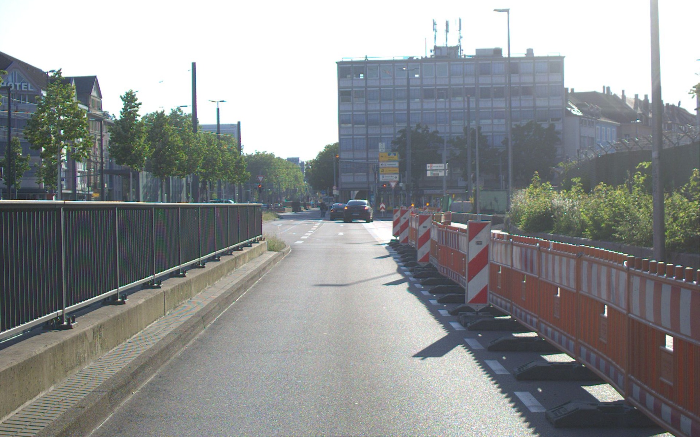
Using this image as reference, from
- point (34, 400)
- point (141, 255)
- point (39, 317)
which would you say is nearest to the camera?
point (34, 400)

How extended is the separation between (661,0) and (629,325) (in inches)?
415

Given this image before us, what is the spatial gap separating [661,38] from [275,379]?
406 inches

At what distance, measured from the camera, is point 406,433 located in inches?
321

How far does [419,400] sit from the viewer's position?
9458 mm

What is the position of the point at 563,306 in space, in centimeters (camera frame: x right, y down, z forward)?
(204, 87, 1183)

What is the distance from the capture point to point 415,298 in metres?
20.3

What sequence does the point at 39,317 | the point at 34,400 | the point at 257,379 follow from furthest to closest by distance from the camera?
the point at 257,379 → the point at 39,317 → the point at 34,400

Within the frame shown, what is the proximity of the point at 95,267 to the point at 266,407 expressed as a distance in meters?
2.72

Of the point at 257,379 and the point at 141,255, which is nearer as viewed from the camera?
the point at 257,379

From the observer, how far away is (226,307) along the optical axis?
16.3 meters

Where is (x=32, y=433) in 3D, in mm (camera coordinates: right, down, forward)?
(-1851, 1279, 7332)

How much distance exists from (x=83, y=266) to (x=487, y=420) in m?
3.75

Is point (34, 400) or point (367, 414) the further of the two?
point (367, 414)

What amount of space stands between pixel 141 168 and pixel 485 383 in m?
51.2

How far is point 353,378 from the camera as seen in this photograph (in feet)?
34.9

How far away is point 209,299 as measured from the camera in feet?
56.1

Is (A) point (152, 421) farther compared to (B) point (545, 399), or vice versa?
(B) point (545, 399)

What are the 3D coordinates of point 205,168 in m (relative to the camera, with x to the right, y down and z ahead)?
(-7.88, -2.49, 69.08)

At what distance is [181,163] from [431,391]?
4987cm

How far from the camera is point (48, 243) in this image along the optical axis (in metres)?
9.34

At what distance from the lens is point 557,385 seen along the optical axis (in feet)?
33.8

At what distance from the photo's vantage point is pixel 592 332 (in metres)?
10.4
